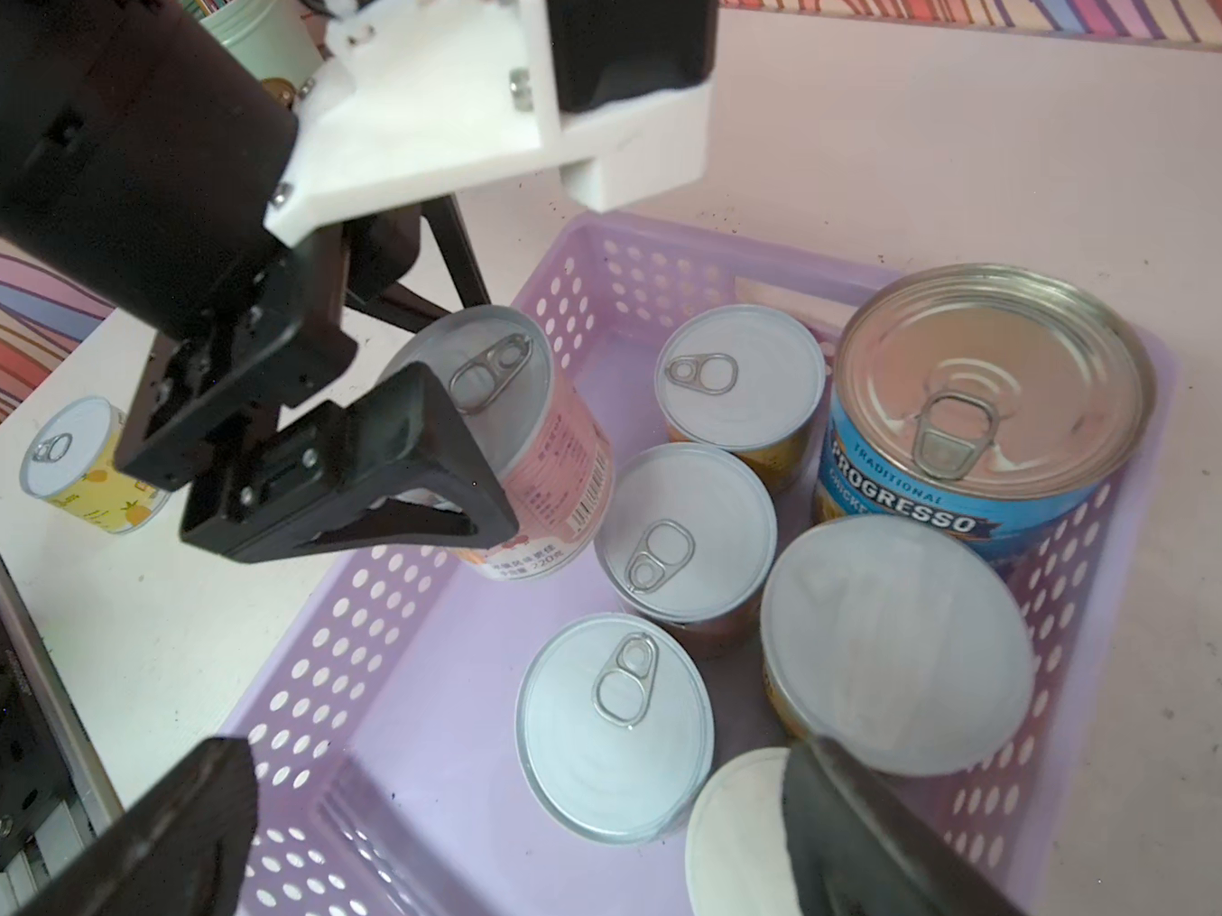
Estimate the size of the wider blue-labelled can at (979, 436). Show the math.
Actual size ≈ 9.1 cm
Opposite edges: (953, 534), (1024, 270)
Size in the image = √((1024 - 953)² + (534 - 270)²) = 273 px
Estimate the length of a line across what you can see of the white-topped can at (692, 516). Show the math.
Actual size ≈ 7.8 cm
Opposite edges: (663, 628), (711, 447)
Size in the image = √((711 - 663)² + (628 - 447)²) = 187 px
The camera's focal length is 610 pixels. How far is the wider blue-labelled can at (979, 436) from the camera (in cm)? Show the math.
Depth = focal length × actual size / size in the image = 610 × 9.1 / 273 = 20.3 cm
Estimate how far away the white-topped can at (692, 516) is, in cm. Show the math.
Depth = focal length × actual size / size in the image = 610 × 7.8 / 187 = 25.4 cm
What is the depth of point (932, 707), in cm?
18.4
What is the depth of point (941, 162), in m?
0.391
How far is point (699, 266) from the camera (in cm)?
31.8
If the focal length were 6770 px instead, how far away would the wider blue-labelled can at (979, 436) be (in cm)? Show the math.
Depth = focal length × actual size / size in the image = 6770 × 9.1 / 273 = 225.7 cm
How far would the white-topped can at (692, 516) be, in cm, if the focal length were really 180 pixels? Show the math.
Depth = focal length × actual size / size in the image = 180 × 7.8 / 187 = 7.5 cm
